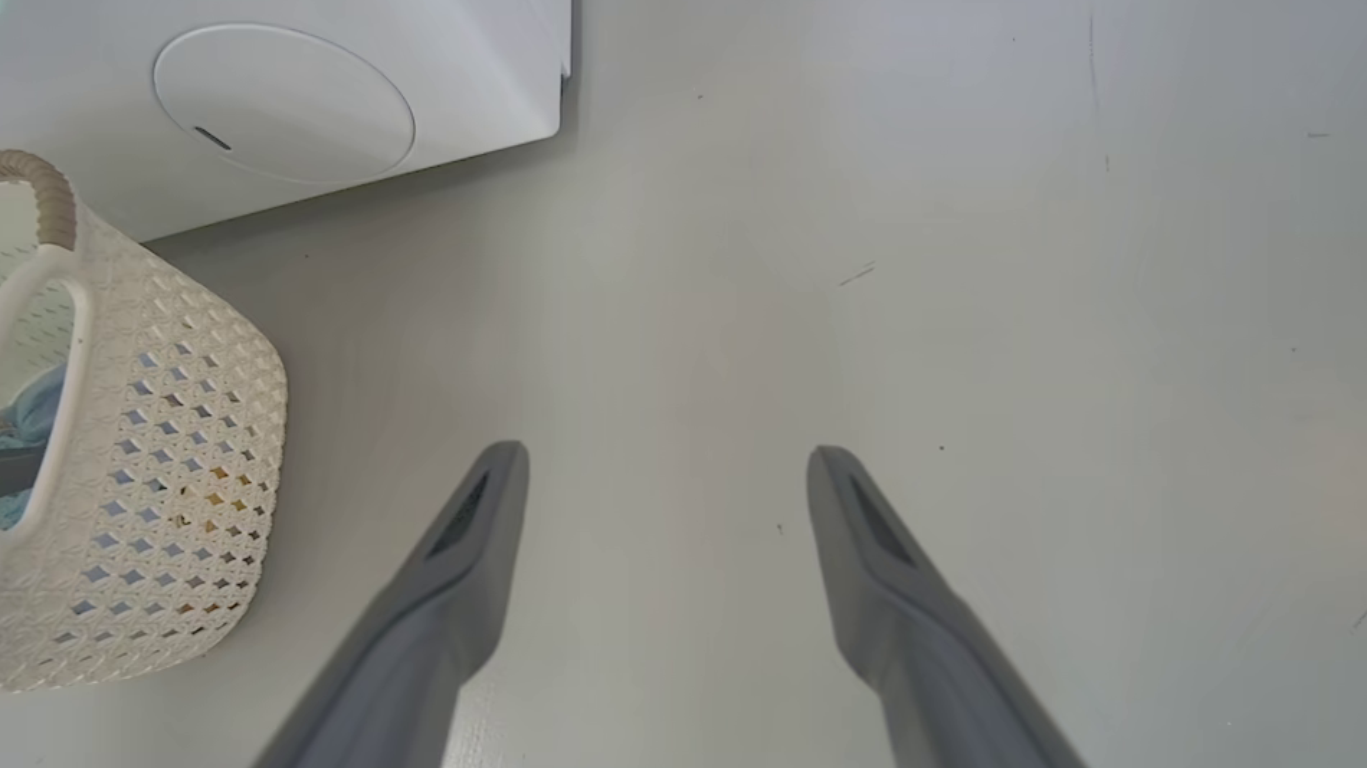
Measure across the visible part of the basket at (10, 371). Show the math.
Actual span ~ 19.8 cm
Edges: (0, 692), (18, 153)
Apparent span = sqrt((18 - 0)**2 + (692 - 153)**2) = 539 px
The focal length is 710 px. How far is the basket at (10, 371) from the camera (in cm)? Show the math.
Distance from the camera = focal length * actual span / apparent span = 710 * 19.8 / 539 = 26.1 cm
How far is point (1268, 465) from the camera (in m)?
0.224
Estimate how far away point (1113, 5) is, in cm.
29.3
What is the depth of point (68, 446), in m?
0.237
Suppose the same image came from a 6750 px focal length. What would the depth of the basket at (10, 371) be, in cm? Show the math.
Distance from the camera = focal length * actual span / apparent span = 6750 * 19.8 / 539 = 248.0 cm
